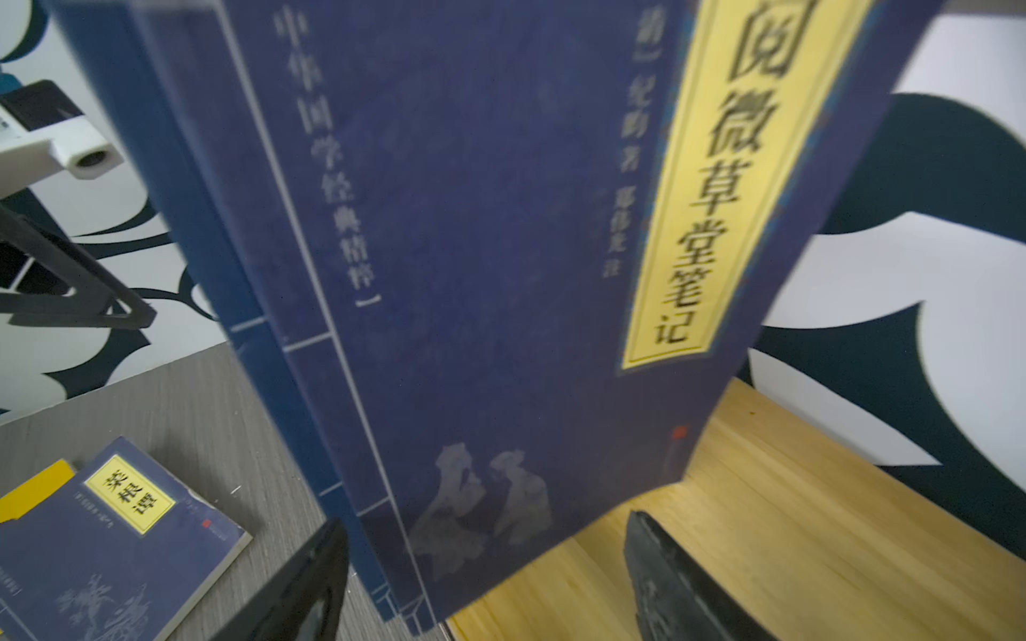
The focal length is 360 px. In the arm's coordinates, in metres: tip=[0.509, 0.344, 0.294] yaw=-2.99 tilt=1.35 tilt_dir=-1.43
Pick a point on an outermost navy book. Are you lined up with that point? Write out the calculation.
Outermost navy book: at (115, 555)
Where the gripper would land if it went straight down: (482, 609)
Offset right in the picture ≈ -0.320 m
Offset up in the picture ≈ 0.086 m
Picture right, in the arm's axes = (cos(yaw), sin(yaw)) = (cos(-2.99), sin(-2.99)) = (-0.989, -0.151)
Picture up, in the arm's axes = (-sin(yaw), cos(yaw)) = (0.151, -0.989)
Move = offset right × picture right + offset up × picture up = -0.320 × (-0.989, -0.151) + 0.086 × (0.151, -0.989) = (0.329, -0.037) m
Target = tip + move = (0.509, 0.344) + (0.329, -0.037) = (0.838, 0.307) m
Distance to move = √(0.329² + (-0.037)²) = 0.331 m
Lined up (within 0.02 m)? 0.331 ≥ 0.02, so no
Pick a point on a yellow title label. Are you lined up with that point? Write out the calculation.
Yellow title label: at (767, 52)
Where the gripper would land if it went straight down: (482, 609)
Offset right in the picture ≈ 0.056 m
Offset up in the picture ≈ 0.049 m
Picture right, in the arm's axes = (cos(yaw), sin(yaw)) = (cos(-2.99), sin(-2.99)) = (-0.989, -0.151)
Picture up, in the arm's axes = (-sin(yaw), cos(yaw)) = (0.151, -0.989)
Move = offset right × picture right + offset up × picture up = 0.056 × (-0.989, -0.151) + 0.049 × (0.151, -0.989) = (-0.048, -0.057) m
Target = tip + move = (0.509, 0.344) + (-0.048, -0.057) = (0.461, 0.287) m
Distance to move = √((-0.048)² + (-0.057)²) = 0.075 m
Lined up (within 0.02 m)? 0.075 ≥ 0.02, so no
